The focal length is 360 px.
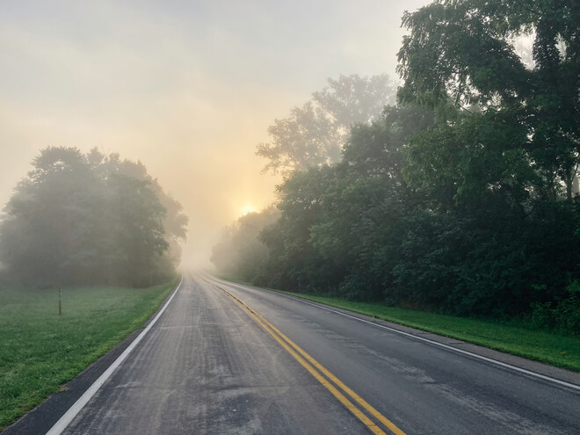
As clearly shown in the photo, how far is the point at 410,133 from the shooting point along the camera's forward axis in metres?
22.9

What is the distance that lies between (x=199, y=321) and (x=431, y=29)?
1549 cm

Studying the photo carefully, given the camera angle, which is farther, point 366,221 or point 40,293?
point 40,293

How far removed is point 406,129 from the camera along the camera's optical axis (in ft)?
76.3

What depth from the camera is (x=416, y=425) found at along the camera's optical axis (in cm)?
418

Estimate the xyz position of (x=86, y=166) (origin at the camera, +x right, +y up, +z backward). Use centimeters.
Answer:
(-2182, 547, -3828)

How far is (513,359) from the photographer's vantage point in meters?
7.62

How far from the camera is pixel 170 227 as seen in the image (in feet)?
227

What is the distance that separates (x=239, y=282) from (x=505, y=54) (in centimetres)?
3951

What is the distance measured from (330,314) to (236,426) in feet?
38.2

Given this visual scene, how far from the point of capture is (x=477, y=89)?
15.1 m

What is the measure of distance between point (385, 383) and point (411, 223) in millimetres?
15448

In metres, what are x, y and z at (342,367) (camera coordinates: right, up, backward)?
(0.98, -2.81, -6.67)

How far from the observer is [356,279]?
975 inches

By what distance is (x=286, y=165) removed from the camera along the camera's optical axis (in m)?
53.7

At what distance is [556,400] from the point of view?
513 cm

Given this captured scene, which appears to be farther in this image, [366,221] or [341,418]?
[366,221]

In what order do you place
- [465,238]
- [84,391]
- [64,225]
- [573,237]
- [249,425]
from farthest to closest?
[64,225]
[465,238]
[573,237]
[84,391]
[249,425]

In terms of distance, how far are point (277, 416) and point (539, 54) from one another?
55.6 ft

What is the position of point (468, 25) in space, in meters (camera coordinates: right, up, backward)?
(7.63, 8.22, -15.23)

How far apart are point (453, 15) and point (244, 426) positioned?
17.1m

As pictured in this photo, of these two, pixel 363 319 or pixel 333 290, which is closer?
pixel 363 319

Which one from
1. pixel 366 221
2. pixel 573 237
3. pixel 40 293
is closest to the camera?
pixel 573 237
